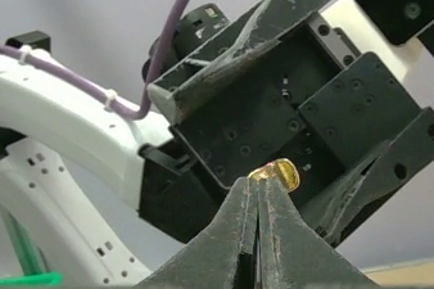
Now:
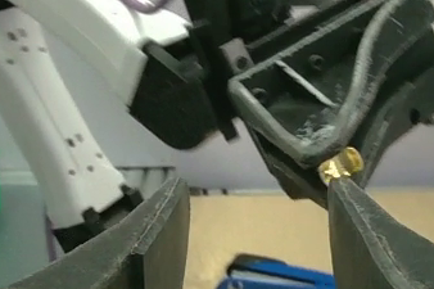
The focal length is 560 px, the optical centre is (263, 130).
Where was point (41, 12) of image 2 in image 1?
[48, 136]
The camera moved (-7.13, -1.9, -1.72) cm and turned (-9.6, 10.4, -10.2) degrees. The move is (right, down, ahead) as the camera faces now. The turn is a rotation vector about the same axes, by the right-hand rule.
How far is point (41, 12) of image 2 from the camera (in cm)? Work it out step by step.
Match in image 1: (48, 136)
Lens distortion: small
Corrected for the turn = (48, 136) rotated by (9.6, -10.4, 10.2) degrees = (-73, -15)
Shift in x = -73 - 41 = -114 px
Pixels from centre = -73 - 263 = -336 px
Depth = (focal length * move right - pixels from centre * move ahead) / shift = (560 * (-7.13) - (-336) * (-1.72)) / (-114) = (-3992.8 - 577.92) / (-114) = -4570.72 / (-114) = 40.1 cm
